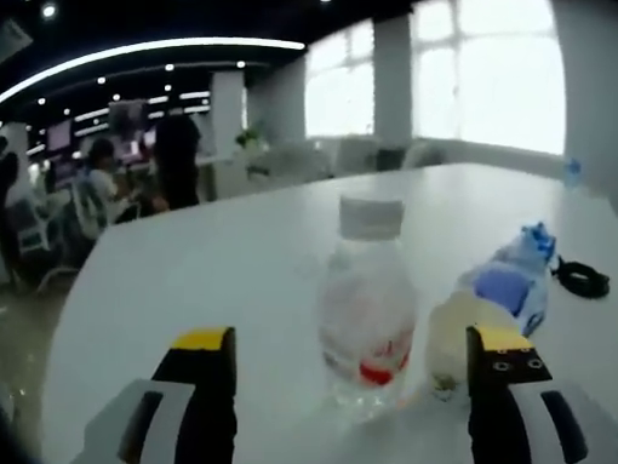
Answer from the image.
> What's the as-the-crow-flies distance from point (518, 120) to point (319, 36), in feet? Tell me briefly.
My estimate is 11.7 feet.
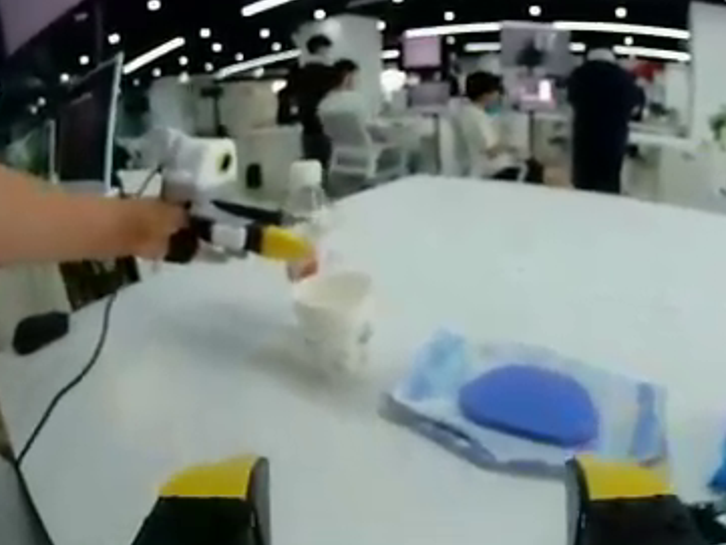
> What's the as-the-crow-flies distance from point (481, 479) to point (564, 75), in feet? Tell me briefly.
My estimate is 11.7 feet.
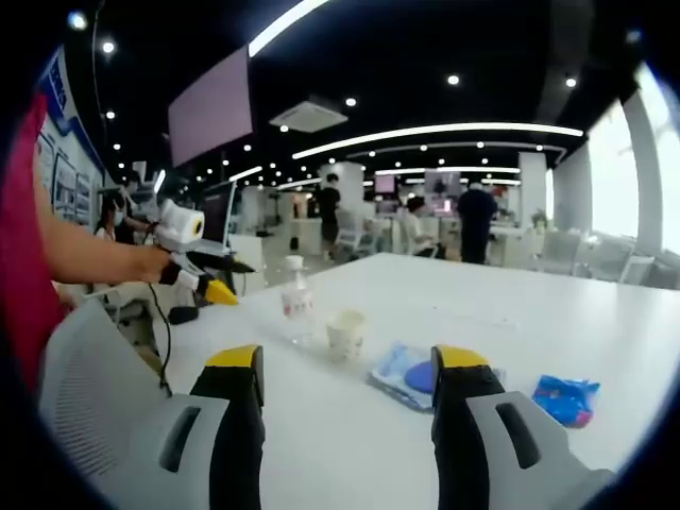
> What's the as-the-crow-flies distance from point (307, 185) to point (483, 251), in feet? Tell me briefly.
My estimate is 13.4 feet.
